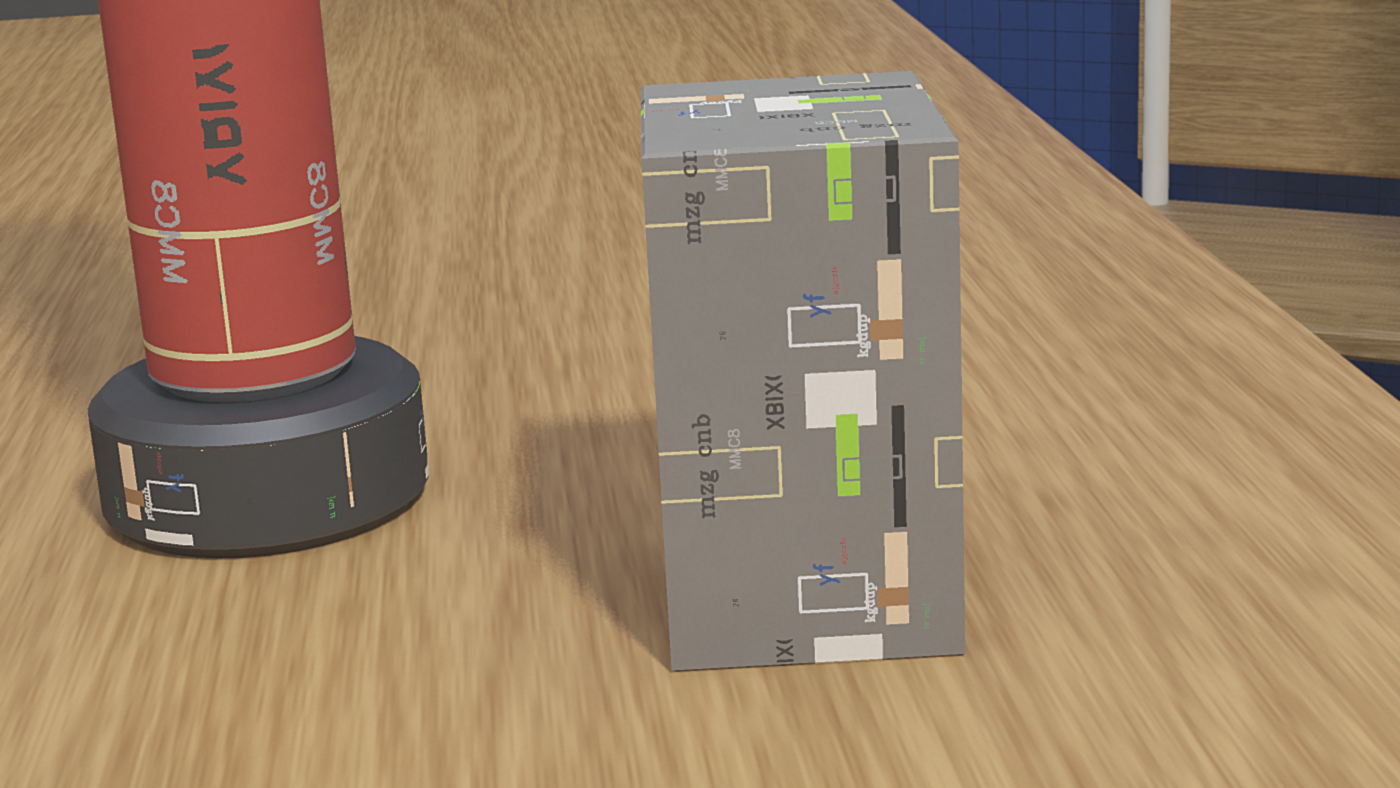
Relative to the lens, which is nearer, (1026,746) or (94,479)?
(1026,746)

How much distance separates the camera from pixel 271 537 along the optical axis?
1.810 feet

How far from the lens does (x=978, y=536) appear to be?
547 mm

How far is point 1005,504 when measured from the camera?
0.56 metres

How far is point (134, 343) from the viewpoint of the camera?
73.9 cm

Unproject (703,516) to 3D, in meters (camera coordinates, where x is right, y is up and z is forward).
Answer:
(0.001, -0.026, 0.471)

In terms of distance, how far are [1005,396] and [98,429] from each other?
252 millimetres

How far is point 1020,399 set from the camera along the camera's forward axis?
64.1cm

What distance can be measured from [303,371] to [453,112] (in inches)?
21.17

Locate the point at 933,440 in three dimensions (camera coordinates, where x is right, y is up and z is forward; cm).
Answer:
(4.9, -1.0, 46.7)

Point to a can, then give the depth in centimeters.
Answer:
[260,460], 54.5 centimeters

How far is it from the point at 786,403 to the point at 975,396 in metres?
0.19

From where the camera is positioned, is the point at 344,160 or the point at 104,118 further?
the point at 104,118

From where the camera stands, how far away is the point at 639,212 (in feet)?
2.87

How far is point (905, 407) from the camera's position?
46.4 cm

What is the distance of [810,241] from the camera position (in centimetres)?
45.3
